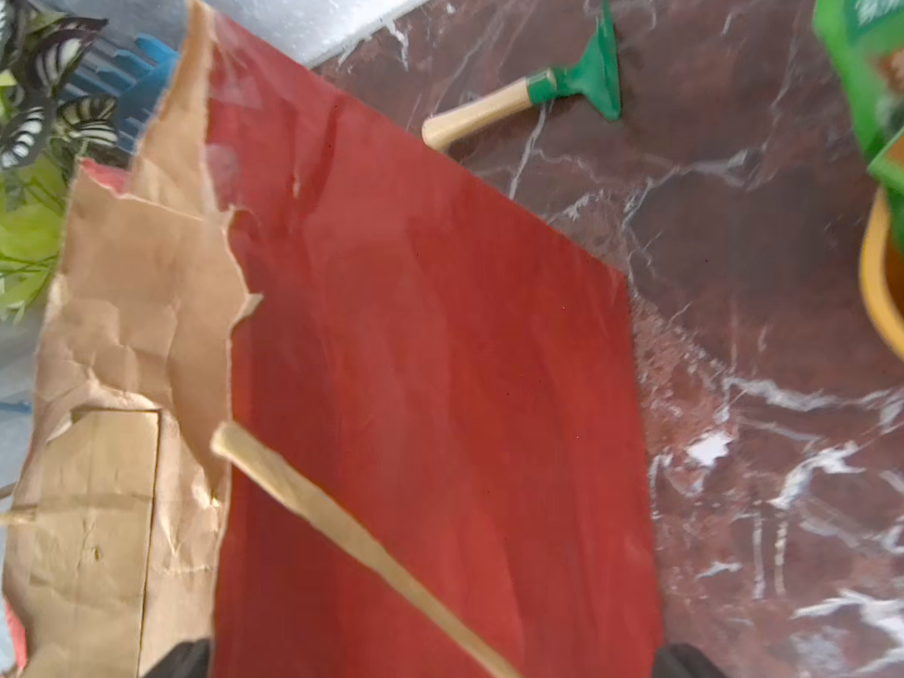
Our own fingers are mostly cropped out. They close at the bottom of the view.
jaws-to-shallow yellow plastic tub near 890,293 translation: 17.3 cm to the right, 2.0 cm up, 12.9 cm forward
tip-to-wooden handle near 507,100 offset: 5.2 cm to the right, 7.5 cm up, 35.6 cm forward
